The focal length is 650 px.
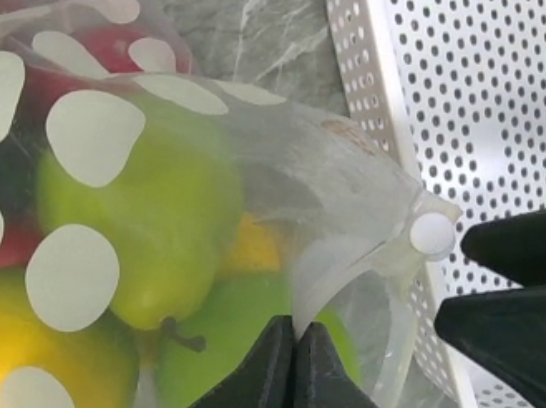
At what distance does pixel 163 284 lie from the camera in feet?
0.587

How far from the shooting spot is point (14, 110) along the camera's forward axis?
0.197m

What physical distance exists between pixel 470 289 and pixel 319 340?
0.329 m

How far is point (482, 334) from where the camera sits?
0.188 meters

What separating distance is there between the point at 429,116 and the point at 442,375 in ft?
0.526

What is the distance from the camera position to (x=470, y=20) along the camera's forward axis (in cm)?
41.9

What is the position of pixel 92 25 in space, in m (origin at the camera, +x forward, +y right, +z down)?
(0.258, -0.068, -0.067)

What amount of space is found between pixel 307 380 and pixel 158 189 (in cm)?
9.6

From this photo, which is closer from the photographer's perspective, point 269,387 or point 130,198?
point 269,387

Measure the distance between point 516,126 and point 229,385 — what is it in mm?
387

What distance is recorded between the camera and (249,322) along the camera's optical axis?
17.8 centimetres

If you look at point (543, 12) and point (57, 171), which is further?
point (543, 12)

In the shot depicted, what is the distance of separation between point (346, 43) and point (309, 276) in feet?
0.671

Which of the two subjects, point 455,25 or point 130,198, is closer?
point 130,198

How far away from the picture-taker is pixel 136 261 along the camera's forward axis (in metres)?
0.180

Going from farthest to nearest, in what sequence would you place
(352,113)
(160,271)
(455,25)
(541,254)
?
(455,25) > (352,113) > (541,254) > (160,271)

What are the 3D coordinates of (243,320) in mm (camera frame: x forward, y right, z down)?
(178, -8, 32)

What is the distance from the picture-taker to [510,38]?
434 mm

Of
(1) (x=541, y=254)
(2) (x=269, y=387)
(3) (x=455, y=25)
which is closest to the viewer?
(2) (x=269, y=387)

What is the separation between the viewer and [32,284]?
0.604 feet

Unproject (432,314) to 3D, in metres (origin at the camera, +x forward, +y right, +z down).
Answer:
(0.349, 0.088, 0.061)

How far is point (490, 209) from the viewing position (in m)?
0.432

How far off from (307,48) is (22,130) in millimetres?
217
